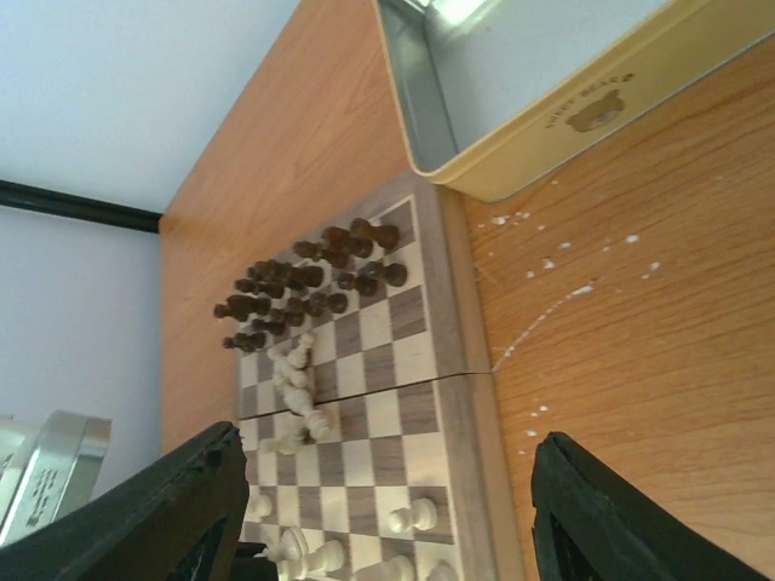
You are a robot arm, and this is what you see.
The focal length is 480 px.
Input: I want to know how far the pale pawn @ (420, 517) is from the camera. Give it in centimetres. Digits only.
Output: 26.0
Input: How far apart are the jaw tips and the board @ (400, 369), in centimetres? Digits only.
Output: 20.3
Input: Sideways adjustment for the pale pawn @ (420, 517), in centimetres?
Output: right by 1.6
Input: Sideways, where's the dark square @ (378, 360) compared to the fingertips, in centimetres?
Output: left by 1.0
Input: Still short of the dark square @ (378, 360) after the jaws advance 10 cm straight ahead? Reply YES or NO.
Output: YES
